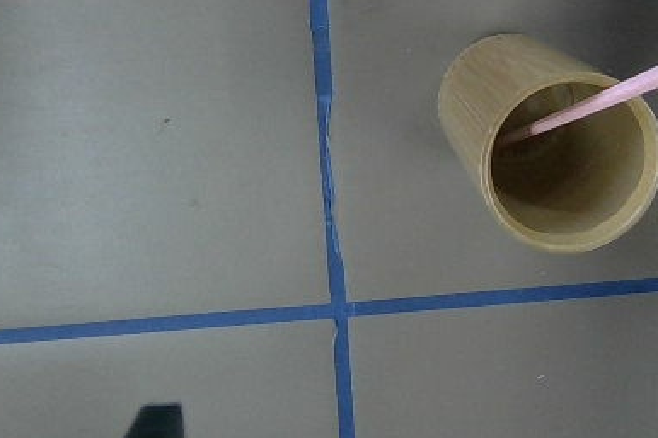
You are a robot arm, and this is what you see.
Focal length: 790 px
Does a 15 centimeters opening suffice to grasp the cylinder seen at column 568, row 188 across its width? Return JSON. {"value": true}
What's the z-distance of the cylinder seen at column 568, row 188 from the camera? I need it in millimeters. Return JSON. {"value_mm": 410}
